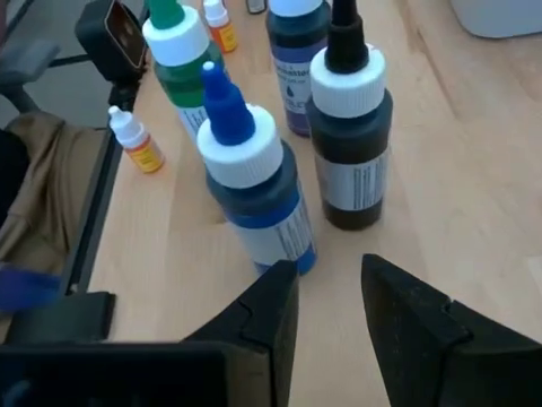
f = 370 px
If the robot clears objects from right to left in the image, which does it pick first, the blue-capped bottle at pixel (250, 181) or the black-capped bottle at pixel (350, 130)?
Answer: The black-capped bottle
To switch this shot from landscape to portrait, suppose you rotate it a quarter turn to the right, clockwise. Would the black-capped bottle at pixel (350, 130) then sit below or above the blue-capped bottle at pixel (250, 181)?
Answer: Below
